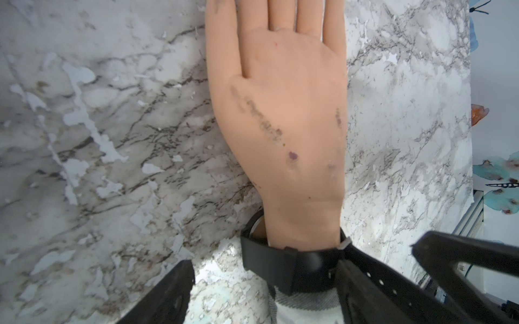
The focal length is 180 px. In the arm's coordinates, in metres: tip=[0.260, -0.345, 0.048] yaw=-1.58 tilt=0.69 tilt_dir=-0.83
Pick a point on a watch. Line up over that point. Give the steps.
Watch: pixel (300, 271)
Spot straight below the gripper: (245, 252)
Offset right in the picture ~ 0.017 m
Offset up in the picture ~ -0.002 m
Picture right, in the arm's axes = (cos(yaw), sin(yaw)) = (cos(-1.58), sin(-1.58)) = (-0.009, -1.000)
Picture up, in the arm's axes = (-sin(yaw), cos(yaw)) = (1.000, -0.009)
Move = offset right * picture right + offset up * picture up = 0.017 * (-0.009, -1.000) + (-0.002) * (1.000, -0.009) = (-0.002, -0.017) m
New position = tip + move = (0.260, -0.345) + (-0.002, -0.017) = (0.258, -0.362) m
Length of the move = sqrt((-0.002)**2 + (-0.017)**2) = 0.017 m
Already lined up (within 0.02 m)? 0.017 < 0.02, so yes
